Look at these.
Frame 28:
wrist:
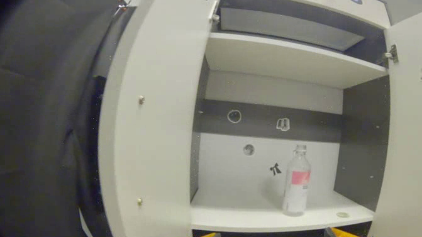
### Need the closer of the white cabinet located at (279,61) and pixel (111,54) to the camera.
the white cabinet located at (279,61)

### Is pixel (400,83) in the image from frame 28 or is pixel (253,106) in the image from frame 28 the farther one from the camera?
pixel (253,106) in the image from frame 28

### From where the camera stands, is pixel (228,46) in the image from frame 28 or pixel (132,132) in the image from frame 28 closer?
pixel (132,132) in the image from frame 28

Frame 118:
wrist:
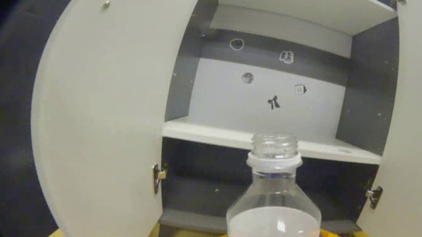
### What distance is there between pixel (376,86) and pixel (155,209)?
~638 millimetres

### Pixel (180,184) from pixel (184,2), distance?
~496 millimetres

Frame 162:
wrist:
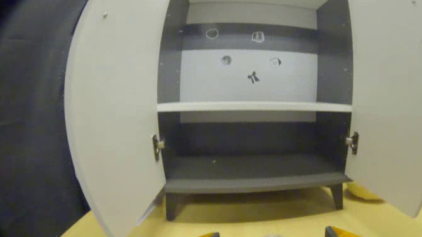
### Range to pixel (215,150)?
~711 millimetres

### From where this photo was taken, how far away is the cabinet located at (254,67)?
~700 millimetres

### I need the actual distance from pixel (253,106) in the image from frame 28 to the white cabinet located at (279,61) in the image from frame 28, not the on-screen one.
~209 millimetres

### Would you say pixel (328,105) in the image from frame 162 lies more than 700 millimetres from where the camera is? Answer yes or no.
no

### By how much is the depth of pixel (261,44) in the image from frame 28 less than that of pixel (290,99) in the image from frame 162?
260 millimetres

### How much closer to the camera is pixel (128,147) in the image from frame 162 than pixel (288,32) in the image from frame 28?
293 millimetres

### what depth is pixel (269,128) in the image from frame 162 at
~673 millimetres

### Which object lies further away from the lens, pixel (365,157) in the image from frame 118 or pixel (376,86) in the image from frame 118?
pixel (376,86) in the image from frame 118

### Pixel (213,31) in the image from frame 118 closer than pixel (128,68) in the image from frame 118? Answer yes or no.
no

